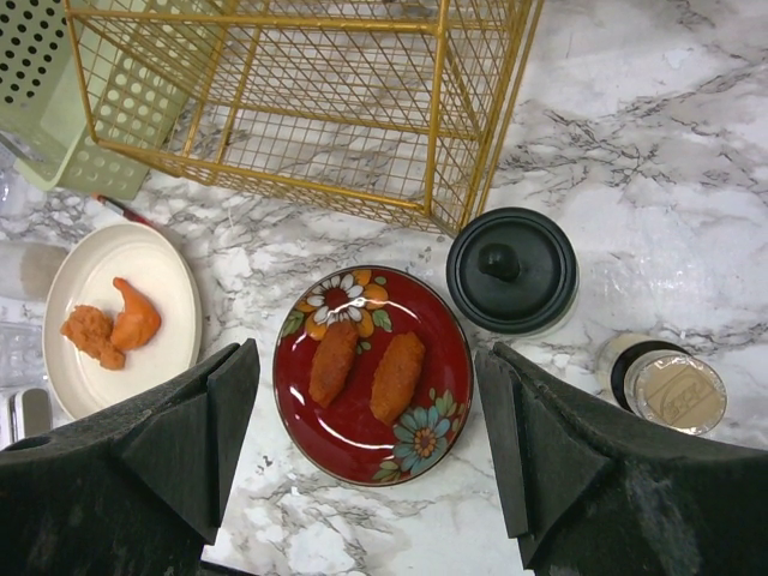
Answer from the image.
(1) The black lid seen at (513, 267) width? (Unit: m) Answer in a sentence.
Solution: The span of the black lid seen at (513, 267) from edge to edge is 0.061 m.
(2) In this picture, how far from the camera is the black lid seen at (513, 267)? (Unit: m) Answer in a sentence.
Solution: Seen from the camera, the black lid seen at (513, 267) lies at a depth of 0.196 m.
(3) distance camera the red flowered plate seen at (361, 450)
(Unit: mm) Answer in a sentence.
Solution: Relative to the camera, the red flowered plate seen at (361, 450) sits at a depth of 349 mm.
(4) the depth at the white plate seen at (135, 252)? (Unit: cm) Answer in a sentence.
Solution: From the viewpoint of this photo, the white plate seen at (135, 252) is 46.1 cm away.
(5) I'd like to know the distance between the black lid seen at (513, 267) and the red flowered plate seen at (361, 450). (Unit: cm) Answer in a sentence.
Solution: The real-world distance between the black lid seen at (513, 267) and the red flowered plate seen at (361, 450) is approximately 21.2 cm.
